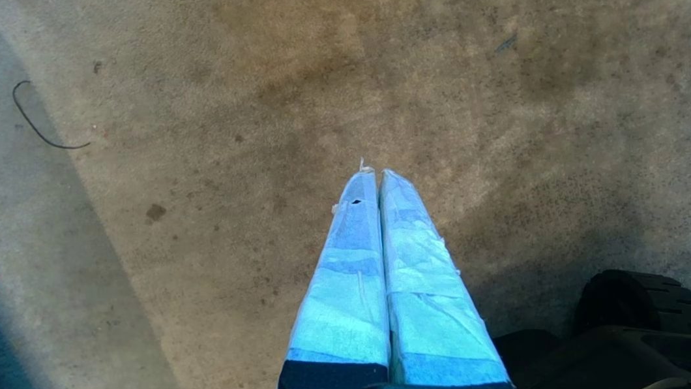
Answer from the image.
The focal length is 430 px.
Input: Less than 100 centimeters from the camera: is that where pixel (75,333) is?
(1) No
(2) Yes
Output: (2) Yes
Input: At what distance from the camera does pixel (690,24) appear?
(1) 46.4 centimeters
(2) 27.3 centimeters
(3) 9.5 centimeters
(4) 16.1 centimeters
Output: (1) 46.4 centimeters
Input: How far does pixel (107,69) lie from the point of view of this shot?
(1) 87.6 centimeters
(2) 47.2 centimeters
Output: (2) 47.2 centimeters
